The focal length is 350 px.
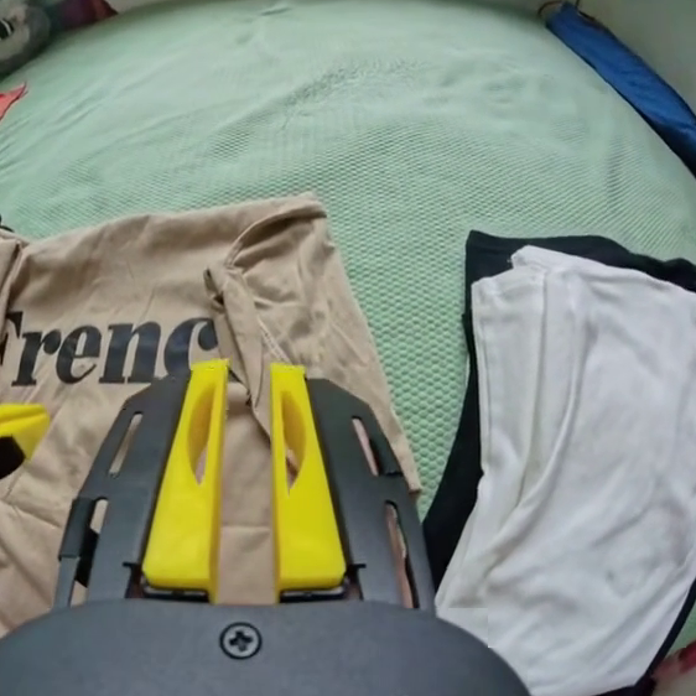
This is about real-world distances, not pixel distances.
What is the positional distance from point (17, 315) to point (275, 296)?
0.302 meters

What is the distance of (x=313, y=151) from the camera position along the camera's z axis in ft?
1.274

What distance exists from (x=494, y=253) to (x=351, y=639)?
1.081 feet

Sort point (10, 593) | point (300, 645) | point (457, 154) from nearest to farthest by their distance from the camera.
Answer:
1. point (300, 645)
2. point (10, 593)
3. point (457, 154)

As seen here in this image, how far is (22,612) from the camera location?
17.5cm

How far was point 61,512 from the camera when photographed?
21.6 centimetres

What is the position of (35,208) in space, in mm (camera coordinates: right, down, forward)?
(-431, -219, 339)

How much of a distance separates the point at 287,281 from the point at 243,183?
14.7cm

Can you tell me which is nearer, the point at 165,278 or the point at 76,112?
the point at 165,278

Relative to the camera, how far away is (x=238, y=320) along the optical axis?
0.288 meters

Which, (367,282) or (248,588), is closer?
(248,588)

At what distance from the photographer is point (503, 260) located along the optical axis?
30.3 centimetres

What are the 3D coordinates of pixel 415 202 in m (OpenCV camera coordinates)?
(0.078, -0.155, 0.362)

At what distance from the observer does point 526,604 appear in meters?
0.173

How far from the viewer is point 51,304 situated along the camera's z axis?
280mm

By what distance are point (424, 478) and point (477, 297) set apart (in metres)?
0.147

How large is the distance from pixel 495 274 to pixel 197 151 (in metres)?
0.381

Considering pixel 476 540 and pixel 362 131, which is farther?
pixel 362 131

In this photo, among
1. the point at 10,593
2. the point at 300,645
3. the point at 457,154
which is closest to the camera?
the point at 300,645

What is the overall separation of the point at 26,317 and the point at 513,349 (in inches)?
18.55

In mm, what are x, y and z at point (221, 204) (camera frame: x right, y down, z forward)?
(-131, -160, 345)

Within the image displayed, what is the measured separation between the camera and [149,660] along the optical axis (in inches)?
1.24

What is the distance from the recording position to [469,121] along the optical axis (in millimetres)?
446
